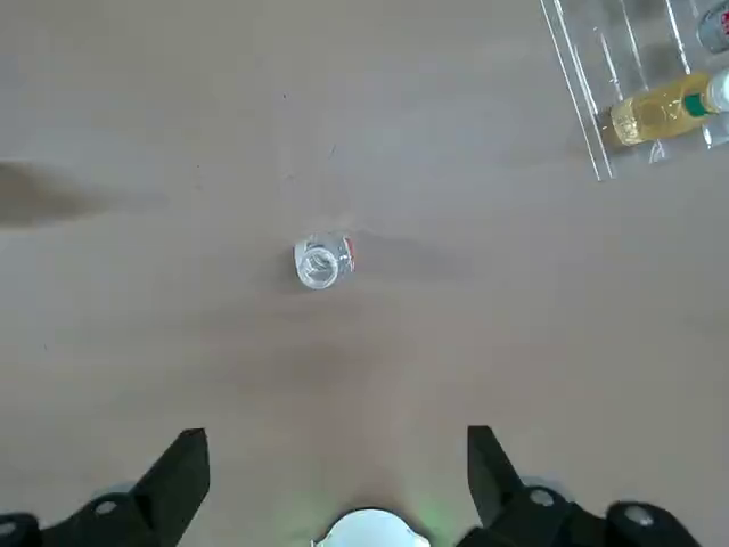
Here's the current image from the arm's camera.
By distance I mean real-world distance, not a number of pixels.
the spot at (411, 166) to the spot at (464, 127) straight line: 0.090 metres
true distance the spot at (65, 268) to the spot at (100, 125): 0.212 metres
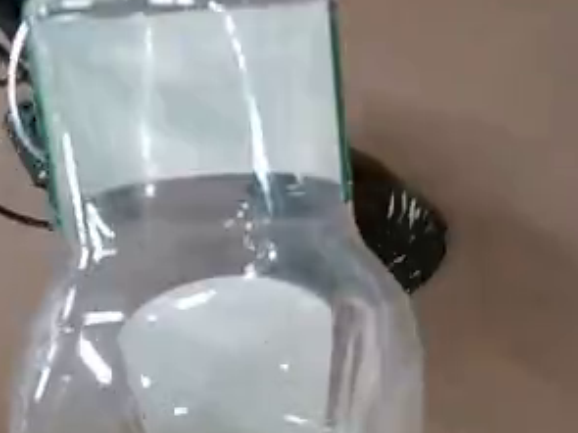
the spot at (46, 106) to the spot at (437, 341) straight line: 0.554 metres
true distance the spot at (569, 424) to the spot at (430, 312): 0.140 metres
